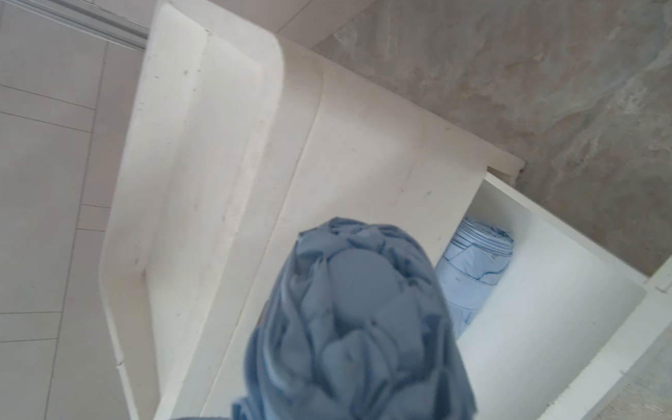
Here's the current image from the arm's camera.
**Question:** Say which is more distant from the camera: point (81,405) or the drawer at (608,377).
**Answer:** point (81,405)

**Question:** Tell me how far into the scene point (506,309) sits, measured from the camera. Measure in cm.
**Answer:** 31.0

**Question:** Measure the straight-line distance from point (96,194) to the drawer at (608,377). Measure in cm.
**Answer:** 67.7

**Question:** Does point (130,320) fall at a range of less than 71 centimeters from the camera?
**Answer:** yes

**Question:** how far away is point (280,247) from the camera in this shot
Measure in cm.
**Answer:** 18.8

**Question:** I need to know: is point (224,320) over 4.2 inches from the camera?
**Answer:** yes

